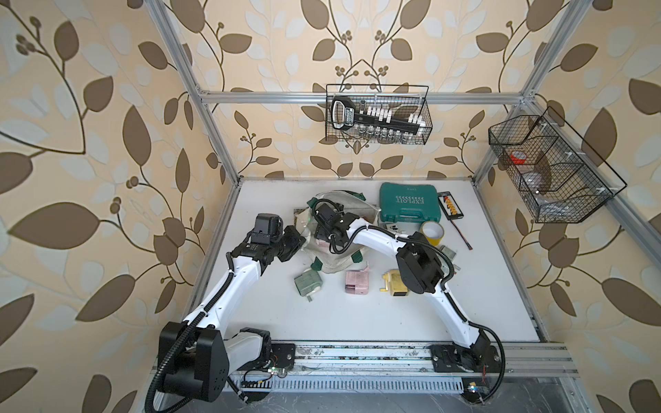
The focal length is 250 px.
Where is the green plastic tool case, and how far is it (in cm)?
(402, 203), 106.7 cm
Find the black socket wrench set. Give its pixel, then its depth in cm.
(366, 122), 86.9 cm
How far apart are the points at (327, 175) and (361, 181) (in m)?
0.166
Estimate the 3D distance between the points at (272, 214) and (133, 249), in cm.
38.3
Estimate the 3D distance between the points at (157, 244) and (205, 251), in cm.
29.4
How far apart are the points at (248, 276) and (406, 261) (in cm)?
34.7
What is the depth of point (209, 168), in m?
1.061
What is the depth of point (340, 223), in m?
0.740
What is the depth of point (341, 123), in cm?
91.1
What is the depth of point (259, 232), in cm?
64.4
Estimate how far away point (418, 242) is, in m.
0.603
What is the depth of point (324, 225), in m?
0.773
